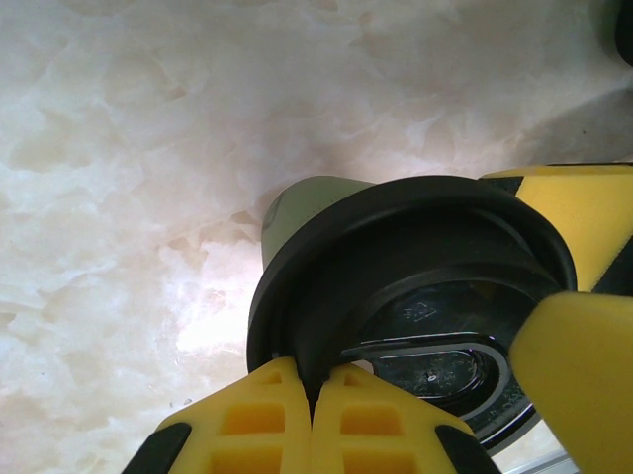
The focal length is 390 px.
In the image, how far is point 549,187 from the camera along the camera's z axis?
0.445 ft

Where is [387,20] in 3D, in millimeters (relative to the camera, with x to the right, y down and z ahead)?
(40, -114, 200)

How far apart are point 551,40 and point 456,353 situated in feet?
0.725

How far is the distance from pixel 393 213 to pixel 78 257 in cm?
18.0

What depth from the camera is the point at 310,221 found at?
0.283 feet

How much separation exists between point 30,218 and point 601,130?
13.40 inches

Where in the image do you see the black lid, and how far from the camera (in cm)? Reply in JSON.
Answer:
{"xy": [415, 258], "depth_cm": 7.6}

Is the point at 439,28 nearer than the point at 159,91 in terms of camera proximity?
No

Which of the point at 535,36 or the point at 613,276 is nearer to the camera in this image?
the point at 613,276

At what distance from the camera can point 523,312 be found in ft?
0.281

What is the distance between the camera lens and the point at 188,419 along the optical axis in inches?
2.56

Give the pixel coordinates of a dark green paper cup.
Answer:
[307,202]

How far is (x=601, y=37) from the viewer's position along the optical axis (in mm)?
233

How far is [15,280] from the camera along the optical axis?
0.194 metres

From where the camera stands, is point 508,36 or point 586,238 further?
point 508,36

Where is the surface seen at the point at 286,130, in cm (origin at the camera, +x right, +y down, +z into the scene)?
(-1.2, -5.8, 20.5)

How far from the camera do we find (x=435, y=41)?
0.209 m

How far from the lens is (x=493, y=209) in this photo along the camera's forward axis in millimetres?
86
